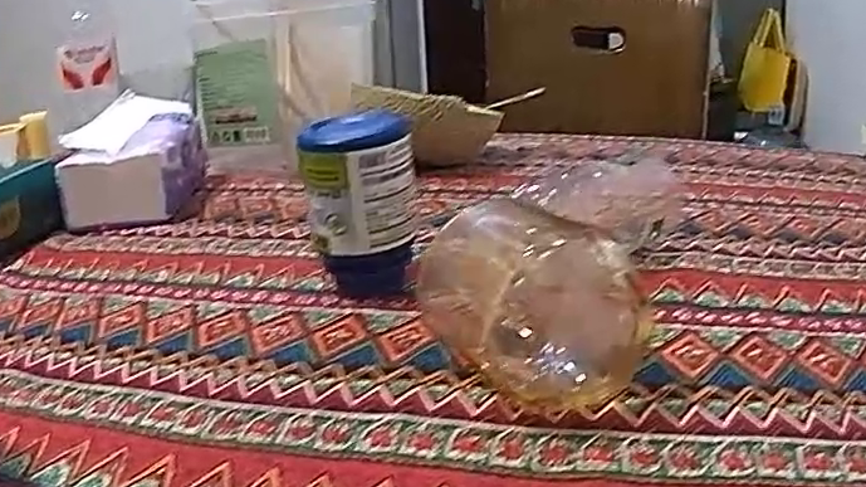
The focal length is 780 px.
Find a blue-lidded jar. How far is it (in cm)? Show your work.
Pixel: (356, 164)
Edge pixels: (309, 209), (414, 201)
Apparent span = sqrt((414 - 309)^2 + (209 - 201)^2) = 105 px
Real span: about 5.8 cm
Distance = focal length * real span / apparent span = 780 * 5.8 / 105 = 43.1 cm
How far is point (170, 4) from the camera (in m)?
2.692
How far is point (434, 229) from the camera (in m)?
0.554
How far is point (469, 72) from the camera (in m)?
4.849
